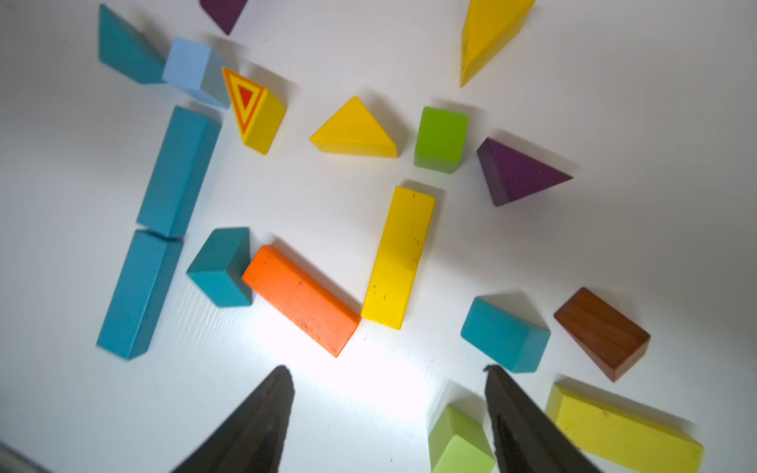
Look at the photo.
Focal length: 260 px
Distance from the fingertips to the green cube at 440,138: 138 mm.
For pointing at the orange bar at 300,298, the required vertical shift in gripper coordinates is down.
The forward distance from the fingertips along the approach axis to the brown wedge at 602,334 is 66 mm.
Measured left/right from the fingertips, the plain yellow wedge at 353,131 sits 22 mm to the left.
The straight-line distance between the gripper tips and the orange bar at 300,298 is 117 mm.
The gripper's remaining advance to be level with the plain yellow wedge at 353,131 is 125 mm.
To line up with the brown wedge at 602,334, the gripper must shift right.
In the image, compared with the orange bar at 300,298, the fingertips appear lower.
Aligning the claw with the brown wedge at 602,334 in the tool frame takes 141 mm to the right and 45 mm down.
